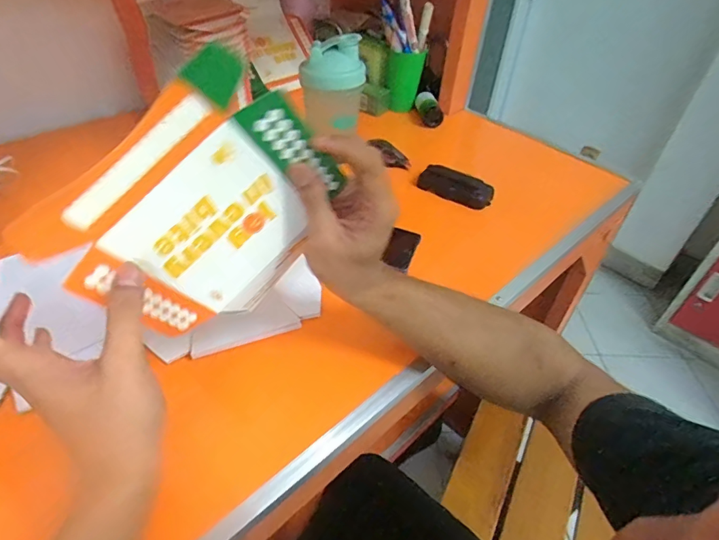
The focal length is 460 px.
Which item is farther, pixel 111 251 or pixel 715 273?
pixel 715 273

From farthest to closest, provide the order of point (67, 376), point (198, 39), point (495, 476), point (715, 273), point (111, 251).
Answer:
point (715, 273) > point (495, 476) > point (198, 39) > point (111, 251) > point (67, 376)

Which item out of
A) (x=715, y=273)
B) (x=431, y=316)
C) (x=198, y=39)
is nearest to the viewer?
(x=431, y=316)

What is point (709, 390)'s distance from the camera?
1.646 m

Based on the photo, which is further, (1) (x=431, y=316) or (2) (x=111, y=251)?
(1) (x=431, y=316)

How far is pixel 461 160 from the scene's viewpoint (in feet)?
3.275

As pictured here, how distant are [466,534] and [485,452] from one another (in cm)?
14.6

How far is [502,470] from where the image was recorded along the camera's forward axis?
2.548ft

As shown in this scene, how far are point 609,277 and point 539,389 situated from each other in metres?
1.476

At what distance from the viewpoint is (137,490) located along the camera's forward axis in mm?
254

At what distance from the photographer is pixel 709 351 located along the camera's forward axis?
5.200 ft

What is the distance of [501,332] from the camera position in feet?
1.386

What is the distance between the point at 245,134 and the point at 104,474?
0.207 meters

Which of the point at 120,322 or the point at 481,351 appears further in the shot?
the point at 481,351

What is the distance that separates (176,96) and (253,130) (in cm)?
4.8

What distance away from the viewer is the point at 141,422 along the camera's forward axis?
25.8 cm

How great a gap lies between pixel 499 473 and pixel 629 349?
1.198 m

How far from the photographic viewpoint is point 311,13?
3.027ft

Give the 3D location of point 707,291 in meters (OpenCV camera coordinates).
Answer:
(1.067, 0.066, 1.415)

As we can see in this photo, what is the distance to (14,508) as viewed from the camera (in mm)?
381

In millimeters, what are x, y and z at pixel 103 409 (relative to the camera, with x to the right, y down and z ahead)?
(-141, 77, 254)

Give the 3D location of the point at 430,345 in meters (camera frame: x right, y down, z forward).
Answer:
(0.064, 0.068, 0.413)

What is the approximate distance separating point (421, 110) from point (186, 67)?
72.4cm
